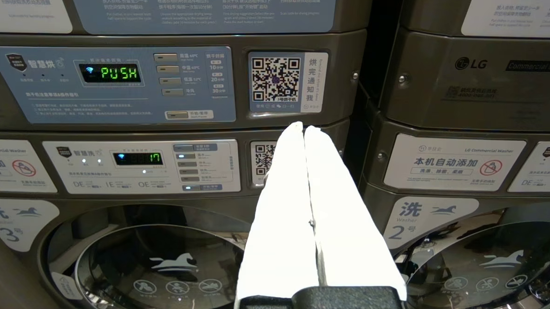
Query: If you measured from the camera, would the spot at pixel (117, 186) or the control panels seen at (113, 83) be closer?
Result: the control panels seen at (113, 83)
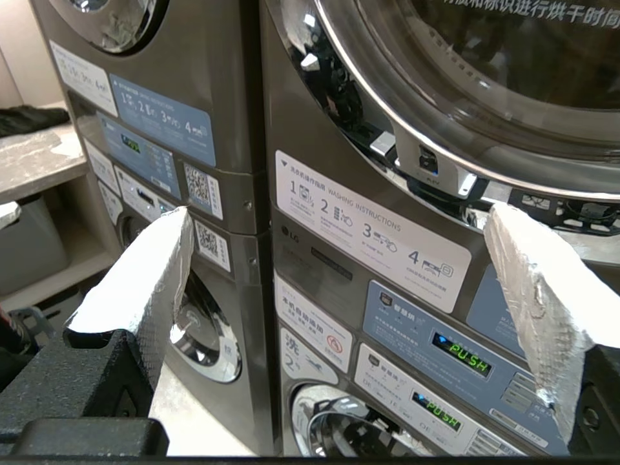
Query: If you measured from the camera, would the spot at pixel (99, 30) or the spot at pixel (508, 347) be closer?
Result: the spot at pixel (508, 347)
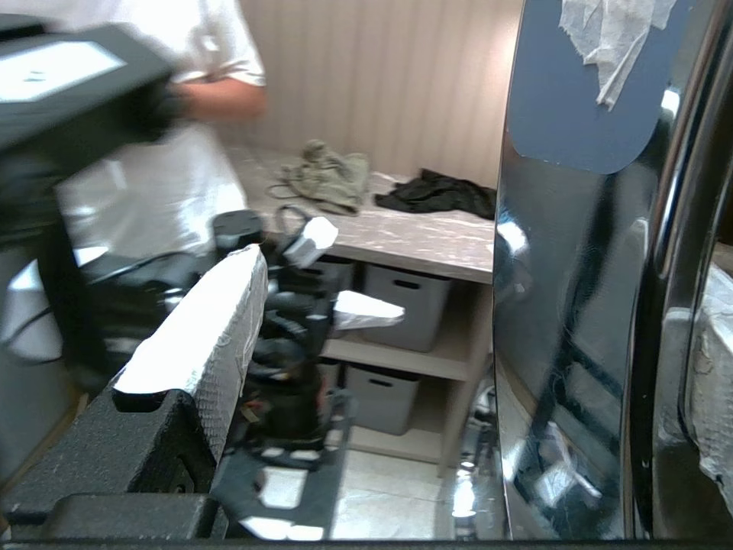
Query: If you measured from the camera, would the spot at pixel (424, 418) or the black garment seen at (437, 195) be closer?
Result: the black garment seen at (437, 195)
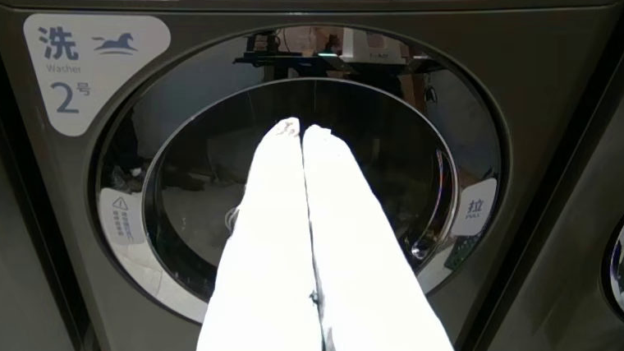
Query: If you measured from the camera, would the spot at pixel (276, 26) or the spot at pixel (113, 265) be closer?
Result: the spot at pixel (276, 26)
